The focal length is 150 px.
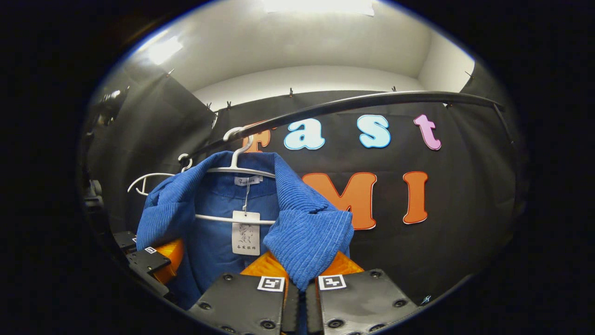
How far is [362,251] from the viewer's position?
60.4cm

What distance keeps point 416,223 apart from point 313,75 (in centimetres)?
207.0

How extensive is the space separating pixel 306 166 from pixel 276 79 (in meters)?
1.566

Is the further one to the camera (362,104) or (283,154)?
(283,154)

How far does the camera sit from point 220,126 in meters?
1.104

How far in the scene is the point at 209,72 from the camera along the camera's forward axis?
60.32 inches

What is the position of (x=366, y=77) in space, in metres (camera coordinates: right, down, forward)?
(0.872, -1.373, 1.420)

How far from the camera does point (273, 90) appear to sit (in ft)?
4.882

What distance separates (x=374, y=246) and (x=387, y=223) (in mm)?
150

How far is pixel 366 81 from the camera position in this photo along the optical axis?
1400 mm

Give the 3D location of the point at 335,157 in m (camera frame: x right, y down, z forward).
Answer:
(0.196, -0.080, 0.775)

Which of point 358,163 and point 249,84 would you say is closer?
point 358,163

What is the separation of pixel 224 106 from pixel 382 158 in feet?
4.670

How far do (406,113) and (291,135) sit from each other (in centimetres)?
81.1

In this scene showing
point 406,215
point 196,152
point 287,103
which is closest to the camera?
point 196,152

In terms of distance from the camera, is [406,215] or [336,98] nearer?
[406,215]

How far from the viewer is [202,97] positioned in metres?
1.861

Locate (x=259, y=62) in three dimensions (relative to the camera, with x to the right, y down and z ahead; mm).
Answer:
(-570, -1761, 1534)

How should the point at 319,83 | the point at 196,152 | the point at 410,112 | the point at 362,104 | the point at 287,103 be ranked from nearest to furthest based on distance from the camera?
the point at 362,104 → the point at 196,152 → the point at 410,112 → the point at 287,103 → the point at 319,83

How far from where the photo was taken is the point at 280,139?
2.950 feet

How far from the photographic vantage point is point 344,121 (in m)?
0.833

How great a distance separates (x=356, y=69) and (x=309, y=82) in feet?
2.543

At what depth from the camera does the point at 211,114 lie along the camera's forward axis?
1.096 meters
